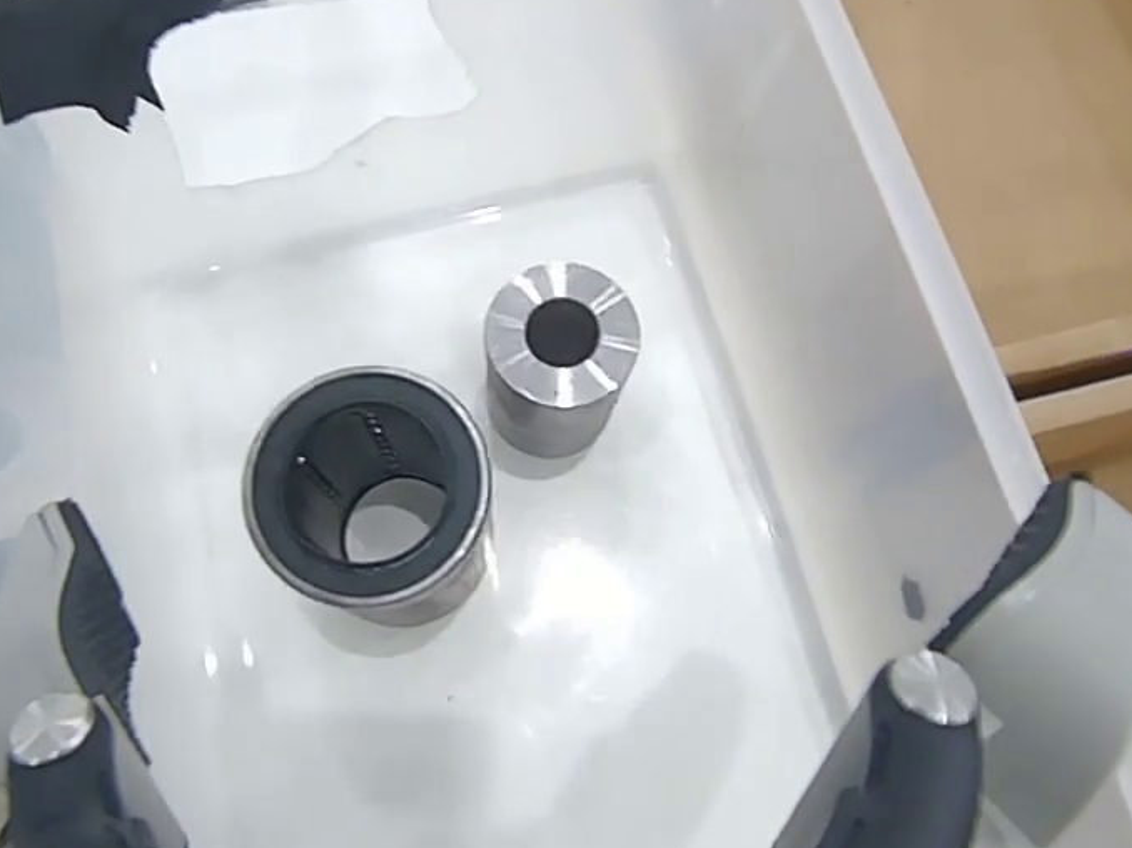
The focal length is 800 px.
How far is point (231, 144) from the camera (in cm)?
20.3
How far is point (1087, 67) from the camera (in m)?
0.27
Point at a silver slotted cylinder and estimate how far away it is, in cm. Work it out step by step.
Position in the image: (565, 334)
Edges: (486, 360), (635, 360)
Apparent size = 635 - 486 = 149 px
True size ≈ 3.6 cm
Distance from the camera = focal length * true size / apparent size = 800 * 3.6 / 149 = 19.3 cm
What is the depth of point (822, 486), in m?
0.21
